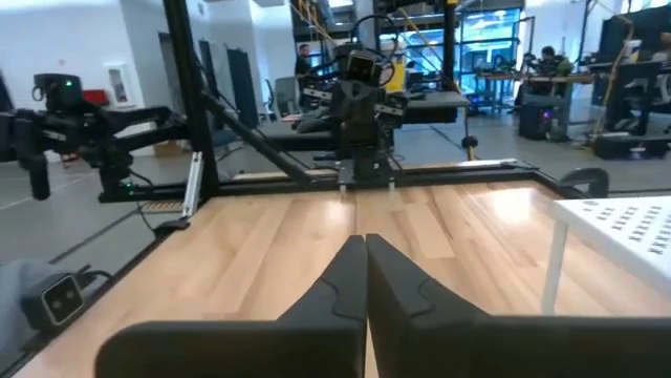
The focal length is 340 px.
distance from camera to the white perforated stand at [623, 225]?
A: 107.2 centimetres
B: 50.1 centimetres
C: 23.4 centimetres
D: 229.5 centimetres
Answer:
C
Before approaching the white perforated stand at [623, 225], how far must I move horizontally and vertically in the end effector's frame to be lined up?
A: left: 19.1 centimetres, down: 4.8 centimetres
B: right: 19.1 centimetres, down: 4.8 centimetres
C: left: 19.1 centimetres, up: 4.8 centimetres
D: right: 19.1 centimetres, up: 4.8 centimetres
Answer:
B
